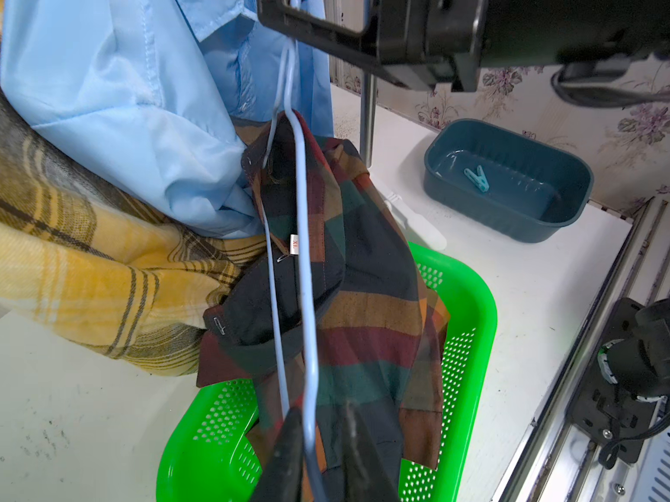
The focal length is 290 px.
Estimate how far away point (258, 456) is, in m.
0.352
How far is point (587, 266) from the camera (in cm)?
45.6
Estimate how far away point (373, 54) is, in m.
0.121
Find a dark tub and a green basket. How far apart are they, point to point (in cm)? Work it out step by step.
Dark tub: pixel (511, 223), depth ≈ 46.4 cm
Green basket: pixel (485, 313), depth ≈ 33.5 cm
Gap across the image ≈ 15.8 cm
Depth gap = 46.4 − 33.5 = 12.9 cm
Total distance = √(gap across the image² + depth gap²) = √(15.8² + 12.9²) = 20.4 cm
